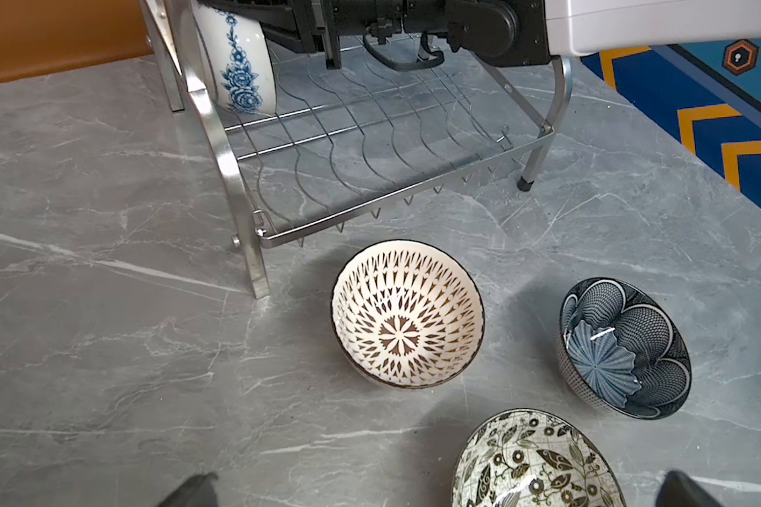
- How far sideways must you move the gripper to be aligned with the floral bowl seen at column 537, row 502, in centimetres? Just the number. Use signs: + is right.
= 6.8
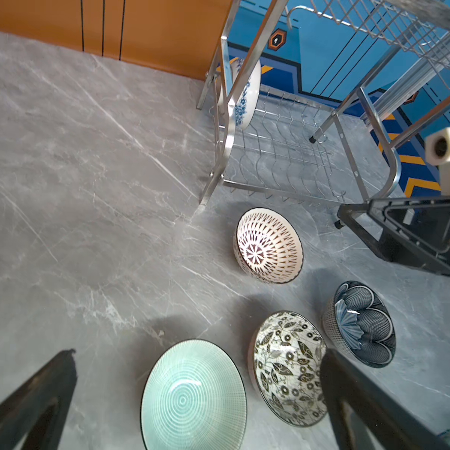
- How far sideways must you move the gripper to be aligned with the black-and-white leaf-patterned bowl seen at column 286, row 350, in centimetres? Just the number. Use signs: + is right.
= 12.2
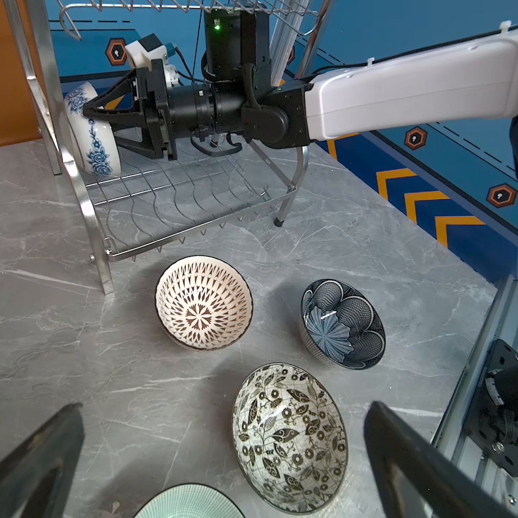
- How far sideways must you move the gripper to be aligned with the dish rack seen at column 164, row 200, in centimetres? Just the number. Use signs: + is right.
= -10.5
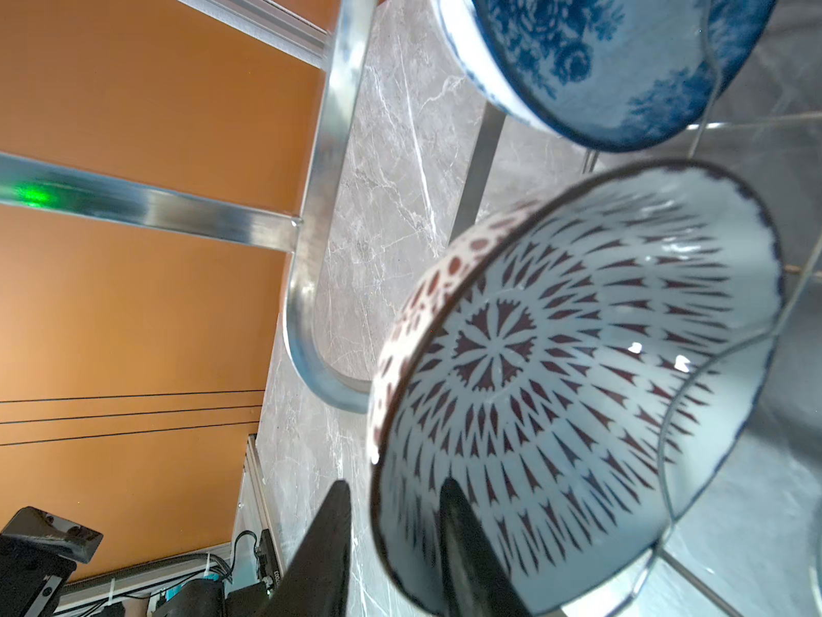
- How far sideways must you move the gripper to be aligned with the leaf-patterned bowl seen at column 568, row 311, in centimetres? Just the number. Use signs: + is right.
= 5.9
